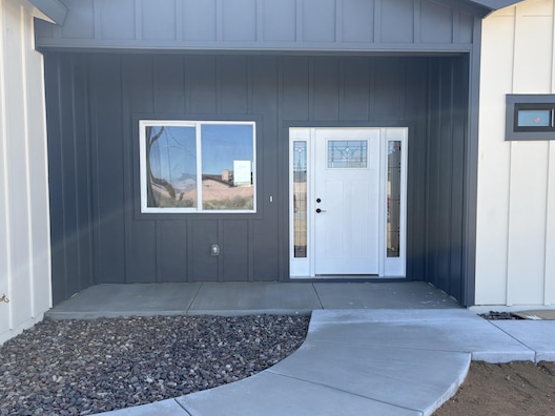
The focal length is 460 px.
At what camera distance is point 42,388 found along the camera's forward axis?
3573 millimetres

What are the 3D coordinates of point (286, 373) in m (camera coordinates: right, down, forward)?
(0.07, 1.33, 3.70)

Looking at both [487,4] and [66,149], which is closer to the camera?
[487,4]

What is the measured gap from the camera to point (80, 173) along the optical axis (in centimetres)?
634

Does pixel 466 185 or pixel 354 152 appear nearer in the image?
pixel 466 185

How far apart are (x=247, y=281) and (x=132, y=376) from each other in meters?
3.21

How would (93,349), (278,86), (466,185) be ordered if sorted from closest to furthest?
1. (93,349)
2. (466,185)
3. (278,86)

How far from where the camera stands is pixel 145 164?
267 inches

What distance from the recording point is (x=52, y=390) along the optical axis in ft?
11.6

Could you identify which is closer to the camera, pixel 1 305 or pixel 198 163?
pixel 1 305

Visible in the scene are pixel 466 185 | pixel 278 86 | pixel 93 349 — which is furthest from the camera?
pixel 278 86

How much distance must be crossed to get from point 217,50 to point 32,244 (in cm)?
292

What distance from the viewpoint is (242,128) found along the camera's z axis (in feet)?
22.4

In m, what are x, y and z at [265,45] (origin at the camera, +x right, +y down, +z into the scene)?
(-0.13, -1.79, 5.13)

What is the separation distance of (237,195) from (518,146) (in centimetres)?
379

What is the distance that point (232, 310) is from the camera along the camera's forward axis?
5429 millimetres

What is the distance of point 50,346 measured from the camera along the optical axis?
14.7 feet

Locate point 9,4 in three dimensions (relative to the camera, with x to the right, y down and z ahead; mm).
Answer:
(-2630, -2000, 4664)

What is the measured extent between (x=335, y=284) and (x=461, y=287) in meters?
1.84

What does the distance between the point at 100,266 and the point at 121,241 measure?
1.58ft

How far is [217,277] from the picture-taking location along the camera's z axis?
6.87 meters

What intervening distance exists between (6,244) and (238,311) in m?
2.48

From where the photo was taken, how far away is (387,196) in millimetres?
6895
